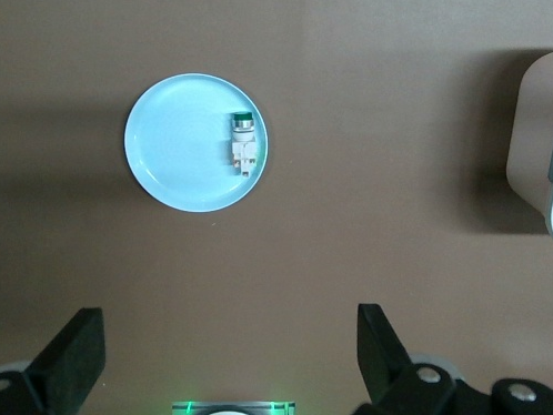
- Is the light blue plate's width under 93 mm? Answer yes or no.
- no
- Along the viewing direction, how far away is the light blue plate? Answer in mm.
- 566 mm
